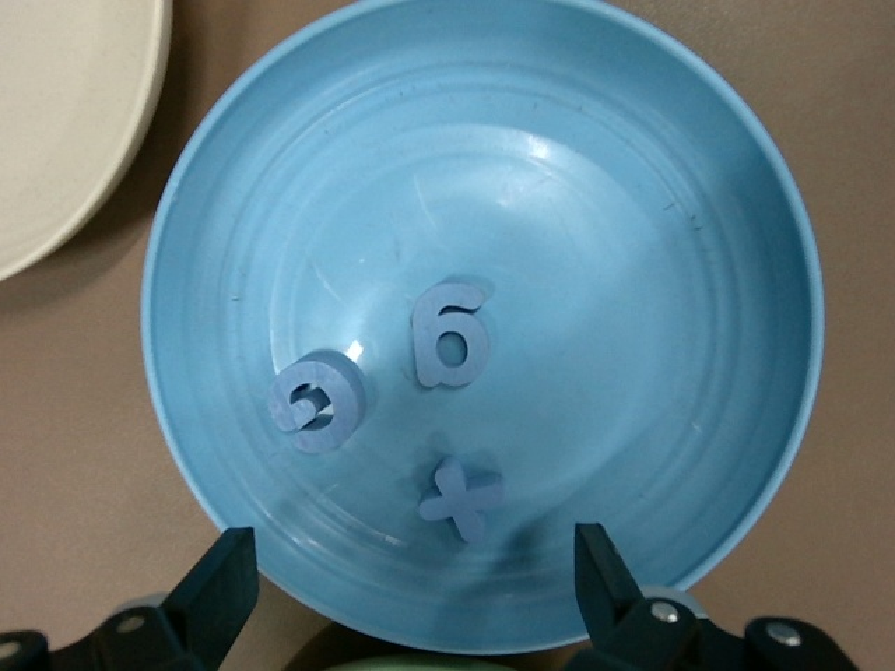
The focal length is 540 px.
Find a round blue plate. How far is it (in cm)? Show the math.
Pixel: (541, 153)
Edges: (143, 326), (821, 326)
Size in the image = 821 − 143 = 678 px
True size ≈ 19.5 cm
Depth = focal length × true size / size in the image = 540 × 19.5 / 678 = 15.5 cm
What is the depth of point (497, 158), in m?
0.17
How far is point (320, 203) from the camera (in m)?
0.17
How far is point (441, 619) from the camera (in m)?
0.18
